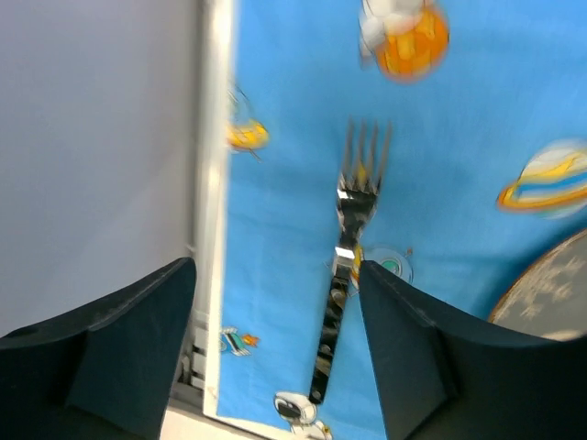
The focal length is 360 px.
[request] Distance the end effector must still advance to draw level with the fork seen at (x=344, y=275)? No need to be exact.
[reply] The fingertips would draw level with the fork seen at (x=344, y=275) after a forward move of 4 cm.
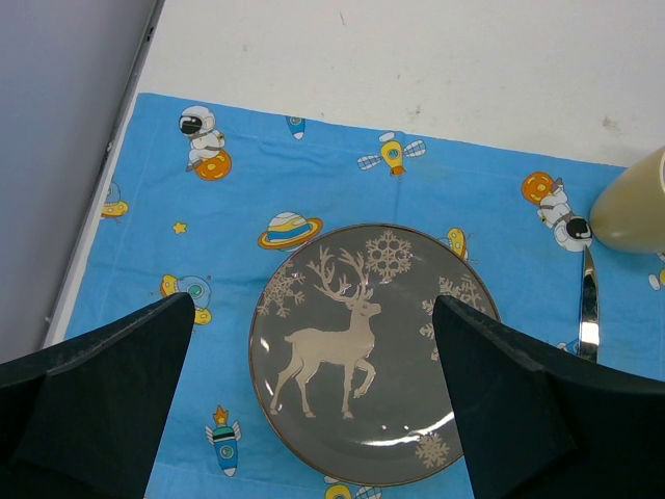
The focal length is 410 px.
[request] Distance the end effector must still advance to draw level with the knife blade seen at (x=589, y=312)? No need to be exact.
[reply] The fingertips would draw level with the knife blade seen at (x=589, y=312) after a forward move of 11 cm.
